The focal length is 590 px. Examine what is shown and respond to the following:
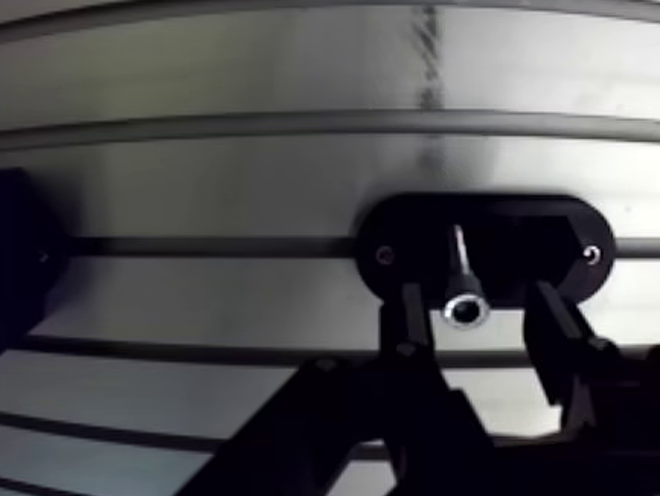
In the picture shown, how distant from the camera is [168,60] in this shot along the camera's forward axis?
0.222 metres

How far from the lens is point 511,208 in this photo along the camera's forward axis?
0.712 feet

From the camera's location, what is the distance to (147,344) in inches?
10.39

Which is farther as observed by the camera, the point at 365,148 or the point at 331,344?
the point at 331,344

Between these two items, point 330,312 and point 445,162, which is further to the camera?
point 330,312

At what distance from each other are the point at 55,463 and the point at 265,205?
19.6 centimetres

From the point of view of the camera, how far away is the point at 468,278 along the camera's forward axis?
188mm

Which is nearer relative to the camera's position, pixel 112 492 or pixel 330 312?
pixel 330 312

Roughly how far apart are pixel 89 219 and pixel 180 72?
0.077 m

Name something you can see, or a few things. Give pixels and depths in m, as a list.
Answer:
- black oval plate (540, 248): 0.217 m
- bolt (462, 281): 0.187 m

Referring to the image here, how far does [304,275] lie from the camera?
241 millimetres

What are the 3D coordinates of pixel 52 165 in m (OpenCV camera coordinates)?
(-0.125, -0.037, 0.240)

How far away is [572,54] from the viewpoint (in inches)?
8.04

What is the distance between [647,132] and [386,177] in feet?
0.367

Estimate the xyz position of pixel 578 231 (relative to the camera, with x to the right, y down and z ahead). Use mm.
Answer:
(97, -7, 214)

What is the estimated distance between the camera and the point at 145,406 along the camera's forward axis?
0.880 feet

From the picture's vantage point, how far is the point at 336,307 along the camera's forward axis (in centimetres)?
24.3

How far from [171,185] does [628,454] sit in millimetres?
200
